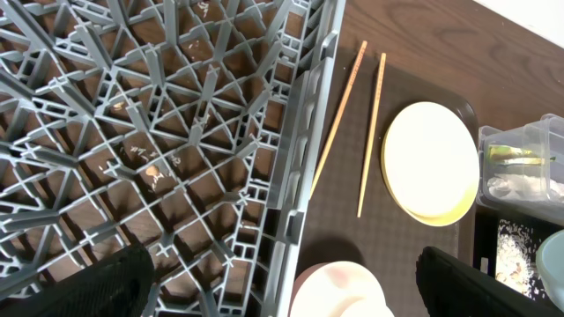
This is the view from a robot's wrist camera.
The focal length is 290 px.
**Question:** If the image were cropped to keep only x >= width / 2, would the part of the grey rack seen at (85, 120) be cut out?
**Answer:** yes

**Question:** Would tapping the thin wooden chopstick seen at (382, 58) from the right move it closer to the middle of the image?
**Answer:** yes

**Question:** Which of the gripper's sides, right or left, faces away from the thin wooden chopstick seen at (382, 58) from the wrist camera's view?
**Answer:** left

